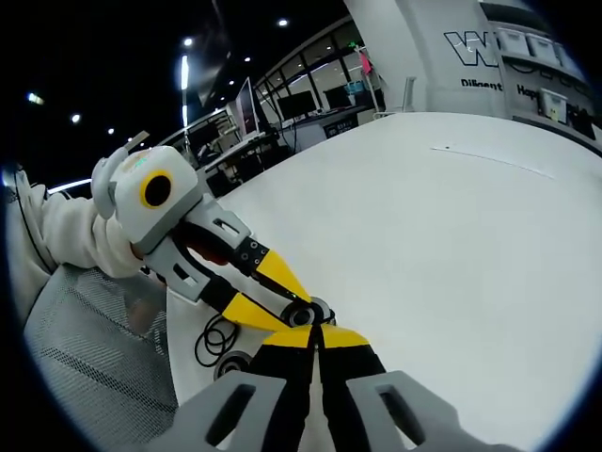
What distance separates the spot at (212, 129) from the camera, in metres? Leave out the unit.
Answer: 3.081
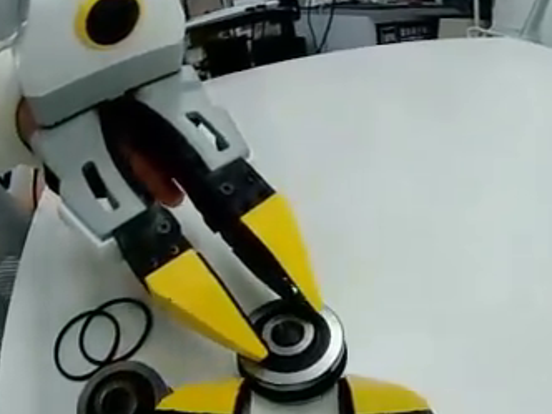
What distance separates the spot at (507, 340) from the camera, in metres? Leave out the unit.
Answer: 0.121
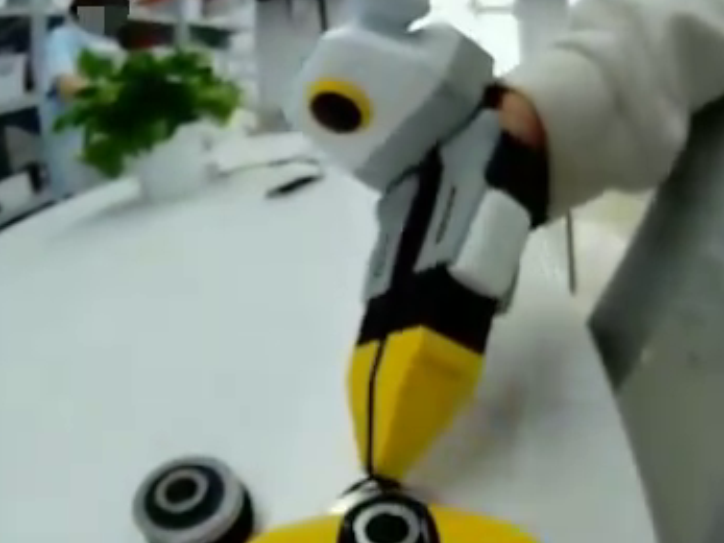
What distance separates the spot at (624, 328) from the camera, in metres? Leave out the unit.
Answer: 0.230
